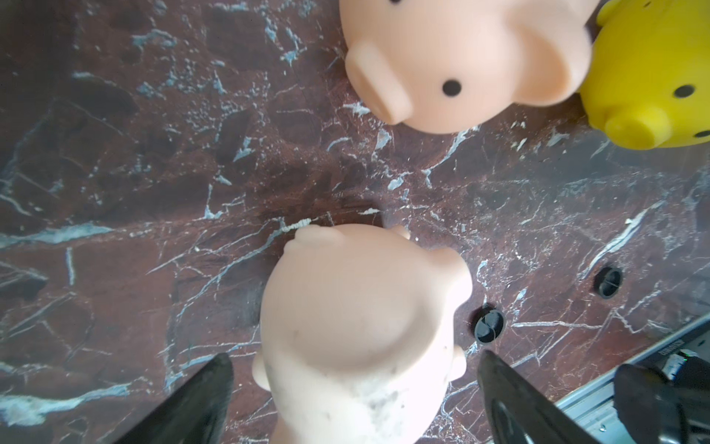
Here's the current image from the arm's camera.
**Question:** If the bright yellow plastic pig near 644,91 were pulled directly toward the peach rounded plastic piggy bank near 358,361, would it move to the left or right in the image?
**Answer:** left

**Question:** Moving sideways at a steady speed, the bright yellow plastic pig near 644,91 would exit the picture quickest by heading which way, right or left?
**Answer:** right

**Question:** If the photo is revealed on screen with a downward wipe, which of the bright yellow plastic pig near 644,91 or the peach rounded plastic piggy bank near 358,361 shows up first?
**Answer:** the bright yellow plastic pig

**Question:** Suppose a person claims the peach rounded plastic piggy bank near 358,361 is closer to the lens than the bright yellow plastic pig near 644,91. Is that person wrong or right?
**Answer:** right

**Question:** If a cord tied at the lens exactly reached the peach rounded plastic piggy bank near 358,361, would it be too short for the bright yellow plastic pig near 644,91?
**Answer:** yes

